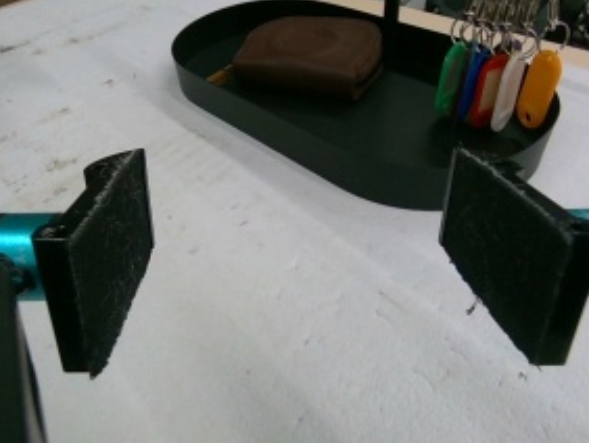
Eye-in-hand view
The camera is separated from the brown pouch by 33 cm.
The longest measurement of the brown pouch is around 11 cm.
